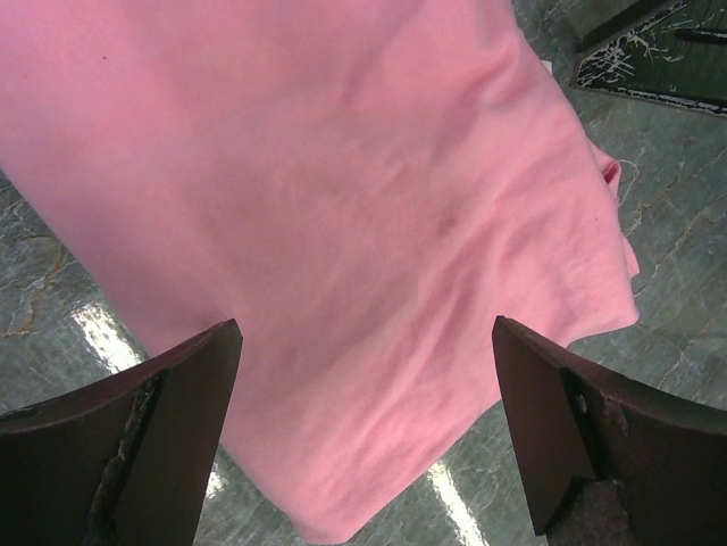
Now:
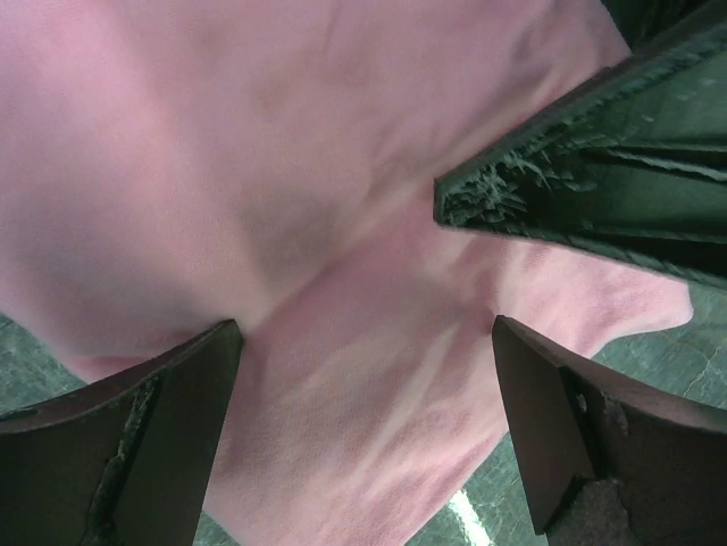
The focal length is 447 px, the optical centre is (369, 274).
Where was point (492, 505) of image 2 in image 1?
[489, 471]
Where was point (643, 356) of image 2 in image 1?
[621, 345]
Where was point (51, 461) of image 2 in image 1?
on the gripper
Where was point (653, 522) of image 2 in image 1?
on the gripper
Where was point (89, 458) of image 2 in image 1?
on the gripper
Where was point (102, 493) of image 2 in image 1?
on the gripper
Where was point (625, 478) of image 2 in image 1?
on the gripper
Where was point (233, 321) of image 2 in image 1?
on the gripper
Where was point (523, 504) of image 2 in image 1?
[516, 472]
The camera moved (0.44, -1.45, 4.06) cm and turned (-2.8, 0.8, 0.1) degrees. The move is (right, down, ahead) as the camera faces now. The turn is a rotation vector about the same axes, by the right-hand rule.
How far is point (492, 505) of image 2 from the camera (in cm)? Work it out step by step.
Same point in image 1: (489, 471)
Lens distortion: small
Corrected for the turn = (489, 471) rotated by (2.8, -0.8, -0.1) degrees = (480, 445)
Parallax in y = 445 − 505 = -60 px
Pixels from centre = 445 − 274 = 171 px
Depth = (focal length × move down − pixels from centre × move ahead) / parallax = (447 × (-1.45) − 171 × 4.06) / (-60) = (-648.15 − 694.26) / (-60) = -1342.41 / (-60) = 22.4 cm
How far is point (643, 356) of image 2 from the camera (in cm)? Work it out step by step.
Same point in image 1: (621, 345)
Lens distortion: small
Corrected for the turn = (621, 345) rotated by (2.8, -0.8, -0.1) degrees = (611, 322)
Parallax in y = 322 − 356 = -34 px
Pixels from centre = 322 − 274 = 48 px
Depth = (focal length × move down − pixels from centre × move ahead) / parallax = (447 × (-1.45) − 48 × 4.06) / (-34) = (-648.15 − 194.88) / (-34) = -843.03 / (-34) = 24.8 cm
